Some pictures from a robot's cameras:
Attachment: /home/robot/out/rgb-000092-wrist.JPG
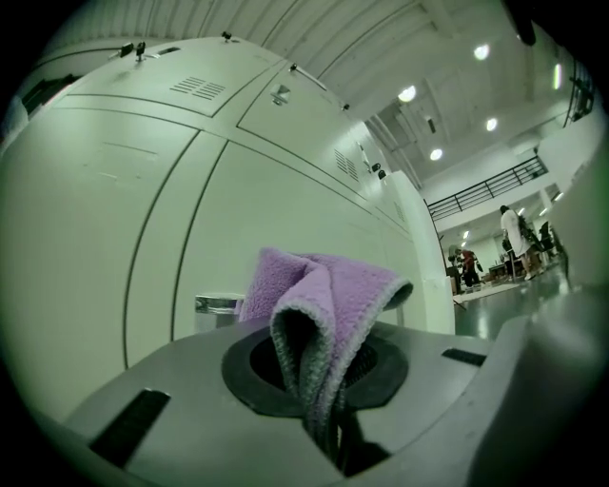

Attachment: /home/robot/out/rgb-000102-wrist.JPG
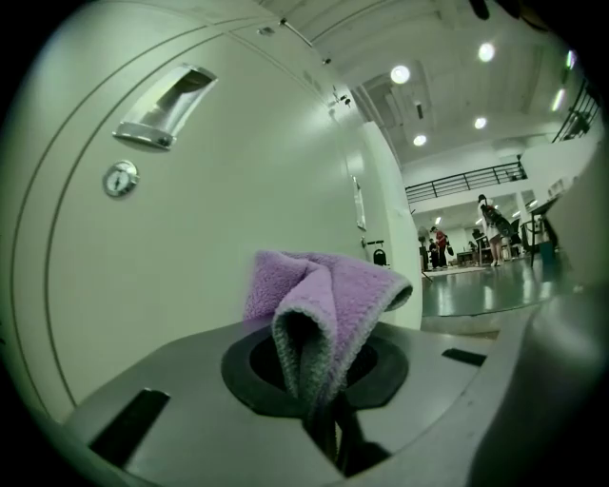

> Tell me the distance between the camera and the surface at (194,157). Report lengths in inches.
2.7 inches
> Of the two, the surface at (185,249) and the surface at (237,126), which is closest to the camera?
the surface at (185,249)
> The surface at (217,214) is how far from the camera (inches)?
3.1 inches
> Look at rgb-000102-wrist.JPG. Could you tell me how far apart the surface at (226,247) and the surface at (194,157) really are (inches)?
2.5 inches
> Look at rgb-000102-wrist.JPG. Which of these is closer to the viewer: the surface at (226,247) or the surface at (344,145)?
the surface at (226,247)
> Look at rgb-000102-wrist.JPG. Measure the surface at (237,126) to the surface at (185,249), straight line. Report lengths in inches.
4.1 inches
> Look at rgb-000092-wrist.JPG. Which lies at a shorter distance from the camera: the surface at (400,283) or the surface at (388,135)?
the surface at (400,283)
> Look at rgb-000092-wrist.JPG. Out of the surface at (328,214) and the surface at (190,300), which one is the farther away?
the surface at (328,214)
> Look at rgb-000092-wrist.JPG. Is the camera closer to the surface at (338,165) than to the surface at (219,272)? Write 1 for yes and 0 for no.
0
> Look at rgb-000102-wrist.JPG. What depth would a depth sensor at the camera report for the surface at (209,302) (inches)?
2.7 inches
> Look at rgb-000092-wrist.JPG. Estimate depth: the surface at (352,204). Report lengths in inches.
8.9 inches
